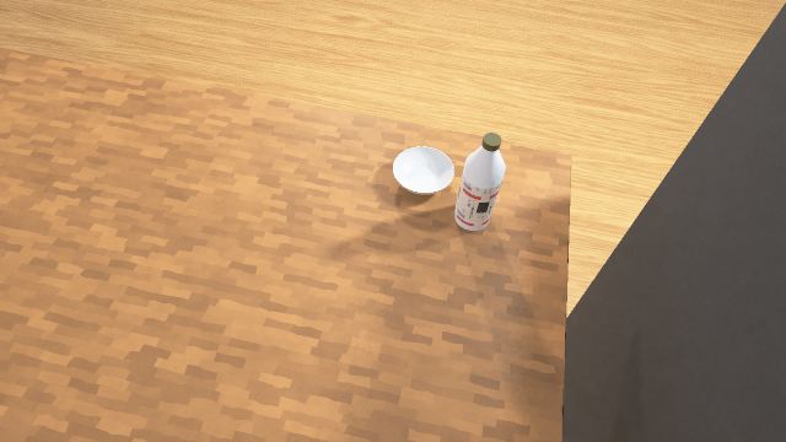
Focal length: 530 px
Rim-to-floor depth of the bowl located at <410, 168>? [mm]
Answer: 30 millimeters
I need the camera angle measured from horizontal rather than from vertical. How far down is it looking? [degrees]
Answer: 54 deg
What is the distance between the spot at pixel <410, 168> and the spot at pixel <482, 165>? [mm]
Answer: 236 millimeters
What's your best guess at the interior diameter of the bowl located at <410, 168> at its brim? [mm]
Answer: 120 millimeters
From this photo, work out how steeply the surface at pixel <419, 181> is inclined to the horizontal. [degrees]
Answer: 0 deg
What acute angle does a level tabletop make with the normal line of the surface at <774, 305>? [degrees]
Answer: 0 deg
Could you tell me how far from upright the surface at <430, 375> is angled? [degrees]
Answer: 90 deg
